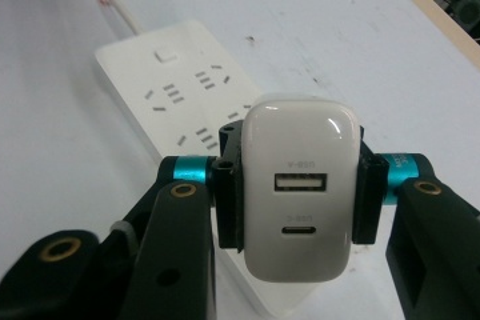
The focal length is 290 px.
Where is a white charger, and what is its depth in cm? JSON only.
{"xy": [302, 136], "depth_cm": 7.7}
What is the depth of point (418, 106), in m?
0.286
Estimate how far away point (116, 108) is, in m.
0.218
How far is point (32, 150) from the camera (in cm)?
19.2
